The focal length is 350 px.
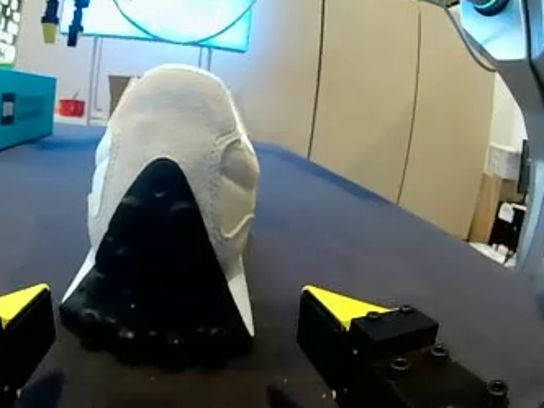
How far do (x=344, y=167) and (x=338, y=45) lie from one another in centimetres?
84.7

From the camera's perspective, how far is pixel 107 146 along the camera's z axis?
13.0 cm

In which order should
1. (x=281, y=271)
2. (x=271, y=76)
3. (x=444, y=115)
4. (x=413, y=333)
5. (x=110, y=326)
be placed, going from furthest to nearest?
(x=444, y=115), (x=271, y=76), (x=281, y=271), (x=110, y=326), (x=413, y=333)

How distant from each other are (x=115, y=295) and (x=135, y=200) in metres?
0.043

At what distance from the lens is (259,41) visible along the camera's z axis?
2.065 meters

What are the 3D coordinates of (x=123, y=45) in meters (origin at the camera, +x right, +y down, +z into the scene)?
(-0.837, -0.933, 1.737)

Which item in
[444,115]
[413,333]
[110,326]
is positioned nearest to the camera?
[413,333]

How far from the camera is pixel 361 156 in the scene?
243.0cm

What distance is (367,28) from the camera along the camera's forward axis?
7.130ft

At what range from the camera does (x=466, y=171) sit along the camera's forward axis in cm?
261.7

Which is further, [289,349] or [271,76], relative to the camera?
[271,76]

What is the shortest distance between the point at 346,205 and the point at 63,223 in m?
0.353

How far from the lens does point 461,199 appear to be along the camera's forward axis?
8.793 ft

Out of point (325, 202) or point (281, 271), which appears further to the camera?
point (325, 202)

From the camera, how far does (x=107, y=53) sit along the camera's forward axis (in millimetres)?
1728

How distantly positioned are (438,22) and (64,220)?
9.398ft

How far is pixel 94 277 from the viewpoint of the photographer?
0.128 m

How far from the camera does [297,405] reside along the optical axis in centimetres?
12.6

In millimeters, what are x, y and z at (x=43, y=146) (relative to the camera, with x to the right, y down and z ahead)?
(-406, -97, 517)

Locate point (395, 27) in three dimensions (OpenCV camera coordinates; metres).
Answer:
(0.986, -1.222, 2.204)

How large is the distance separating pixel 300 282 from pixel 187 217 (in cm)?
13.8

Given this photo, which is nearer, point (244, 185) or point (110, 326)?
point (110, 326)

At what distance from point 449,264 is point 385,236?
8.2 cm
